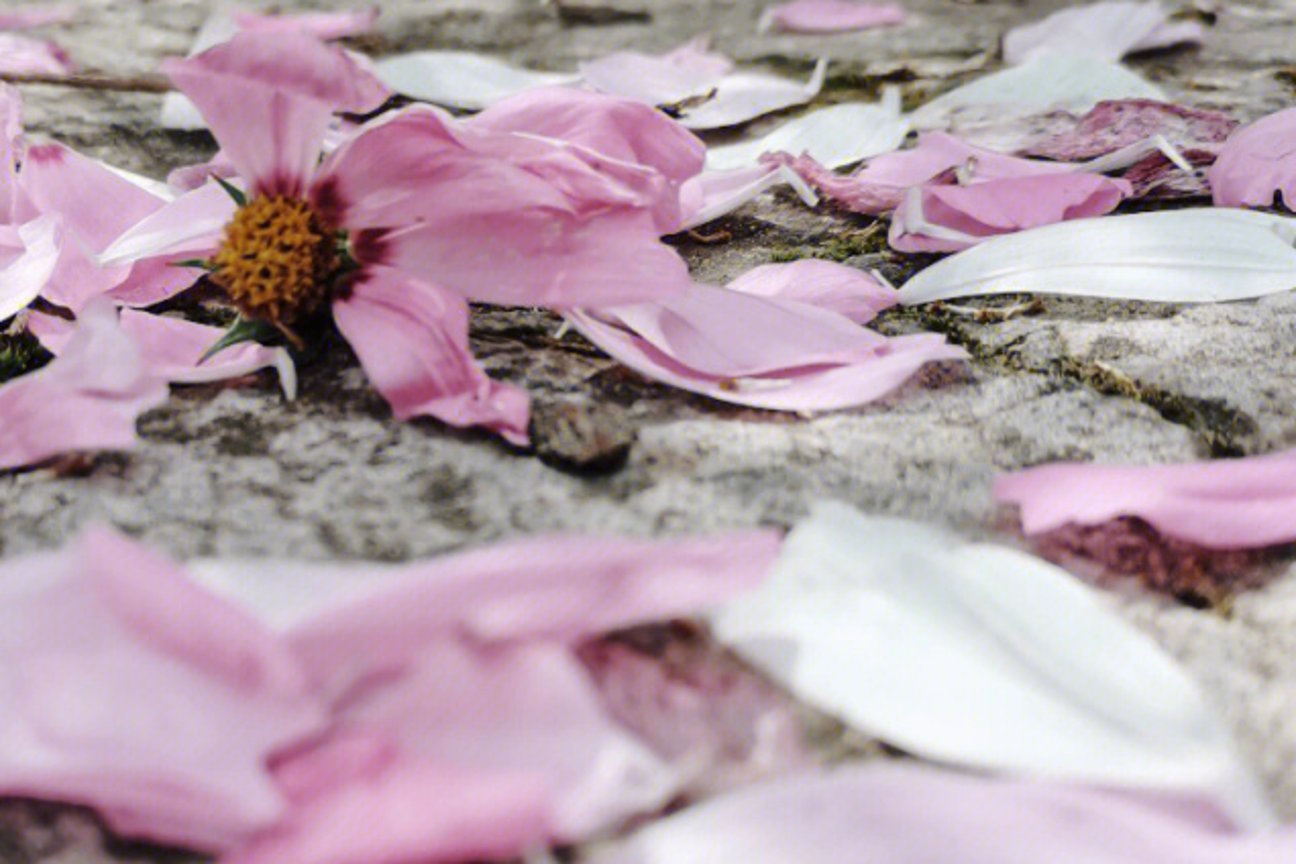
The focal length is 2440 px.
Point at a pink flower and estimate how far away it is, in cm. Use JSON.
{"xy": [412, 223], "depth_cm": 17.0}
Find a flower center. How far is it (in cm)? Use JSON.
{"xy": [276, 259], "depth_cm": 16.9}
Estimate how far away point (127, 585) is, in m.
0.120
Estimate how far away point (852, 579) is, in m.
0.133
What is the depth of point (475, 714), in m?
0.118
